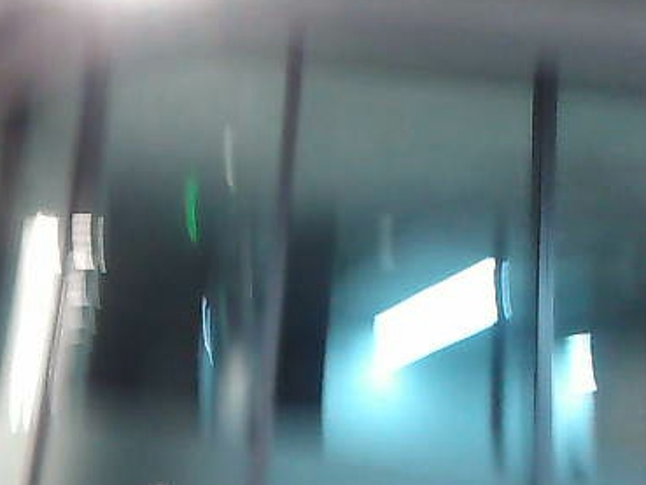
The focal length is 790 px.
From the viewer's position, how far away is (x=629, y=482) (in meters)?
2.741

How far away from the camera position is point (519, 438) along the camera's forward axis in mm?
2751

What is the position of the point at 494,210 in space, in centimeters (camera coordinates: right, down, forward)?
(61.6, -11.4, 294.8)

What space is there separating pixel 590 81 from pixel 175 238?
1.581 metres

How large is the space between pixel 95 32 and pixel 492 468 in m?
1.984

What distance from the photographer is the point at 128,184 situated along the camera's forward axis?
313.6 centimetres

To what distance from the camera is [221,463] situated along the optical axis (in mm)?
2670

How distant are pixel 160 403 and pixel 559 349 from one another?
55.26 inches

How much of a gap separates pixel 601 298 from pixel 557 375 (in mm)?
321

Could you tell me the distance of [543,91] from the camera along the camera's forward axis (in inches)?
115.16

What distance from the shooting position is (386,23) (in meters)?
2.515

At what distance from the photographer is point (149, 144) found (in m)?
3.169

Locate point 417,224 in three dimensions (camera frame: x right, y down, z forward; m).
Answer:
(0.341, -0.064, 2.930)

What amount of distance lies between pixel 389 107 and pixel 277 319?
90.4 cm

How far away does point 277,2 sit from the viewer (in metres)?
2.431

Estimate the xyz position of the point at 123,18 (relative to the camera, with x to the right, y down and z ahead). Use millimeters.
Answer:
(-650, -732, 2549)

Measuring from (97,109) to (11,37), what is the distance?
0.559 meters

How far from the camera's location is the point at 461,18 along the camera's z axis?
2466 millimetres
